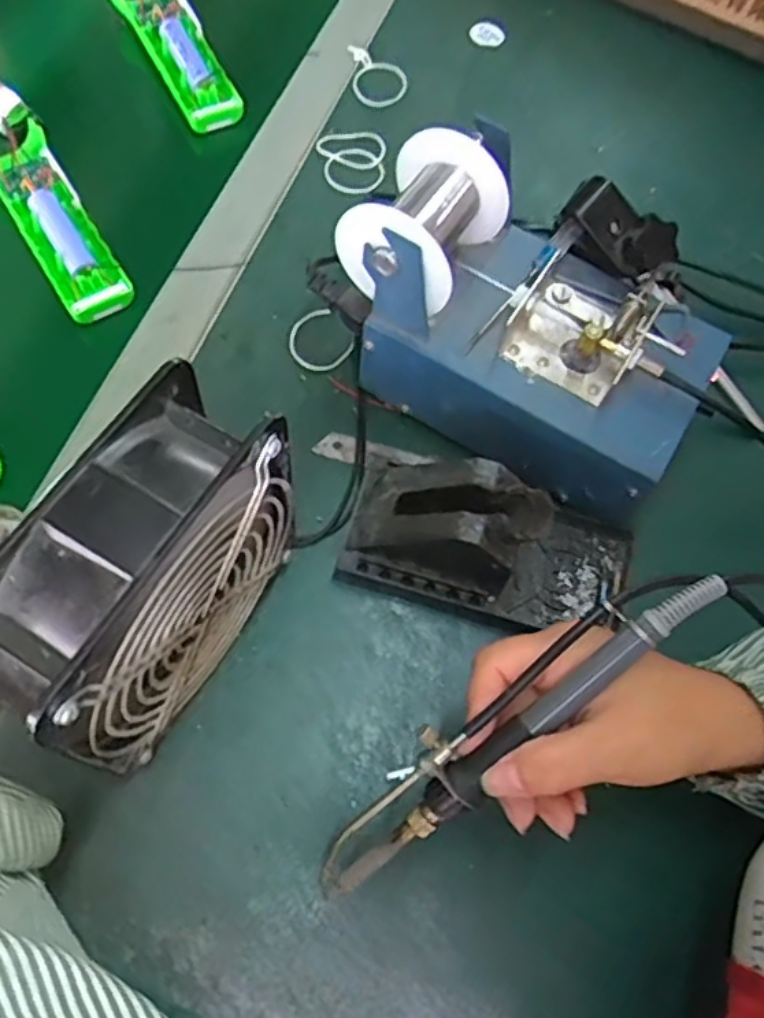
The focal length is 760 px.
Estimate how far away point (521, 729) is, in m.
0.30
